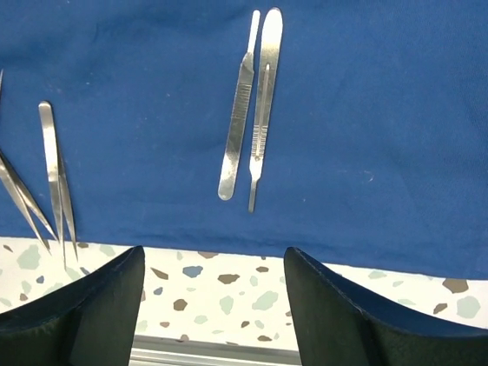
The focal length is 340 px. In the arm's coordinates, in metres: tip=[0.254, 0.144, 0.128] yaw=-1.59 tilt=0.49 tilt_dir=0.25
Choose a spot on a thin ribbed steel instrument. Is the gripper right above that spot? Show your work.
Thin ribbed steel instrument: pixel (273, 28)
Going straight down, the gripper lands at: (236, 179)
Error right in the picture: about 0.020 m
Error up in the picture: about 0.098 m
Picture right, in the arm's axes = (cos(yaw), sin(yaw)) = (cos(-1.59), sin(-1.59)) = (-0.019, -1.000)
Picture up, in the arm's axes = (-sin(yaw), cos(yaw)) = (1.000, -0.019)
Move = error right * picture right + error up * picture up = 0.020 * (-0.019, -1.000) + 0.098 * (1.000, -0.019) = (0.098, -0.022) m
New position = tip + move = (0.254, 0.144) + (0.098, -0.022) = (0.352, 0.122) m
Distance to move = sqrt(0.098^2 + (-0.022)^2) = 0.100 m
Lined up (within 0.02 m)? 0.100 >= 0.02, so no
